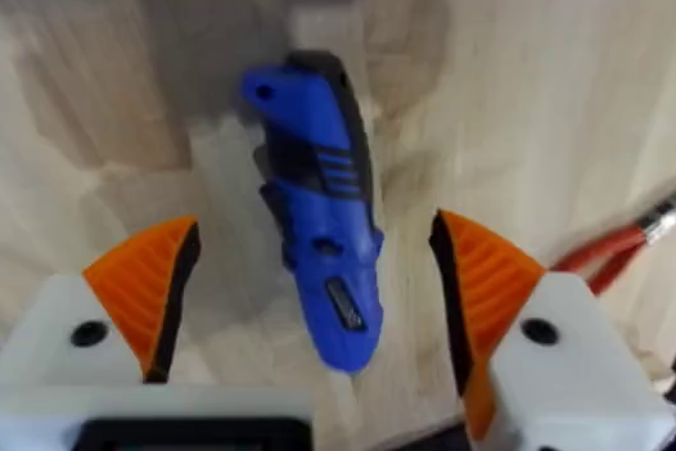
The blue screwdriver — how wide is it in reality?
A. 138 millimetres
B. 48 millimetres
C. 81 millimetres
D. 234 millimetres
B
